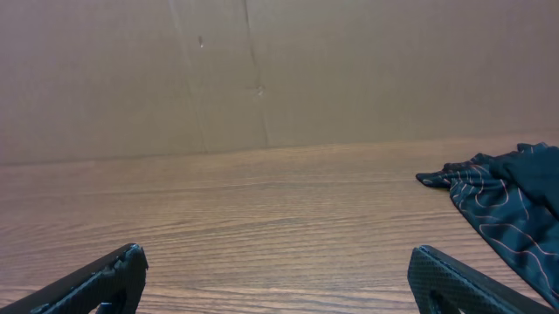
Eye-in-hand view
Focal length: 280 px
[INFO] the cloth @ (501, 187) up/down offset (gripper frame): Down: 11.9 cm
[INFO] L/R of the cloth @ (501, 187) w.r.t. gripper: Right
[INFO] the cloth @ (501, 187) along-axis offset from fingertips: 24.8 cm
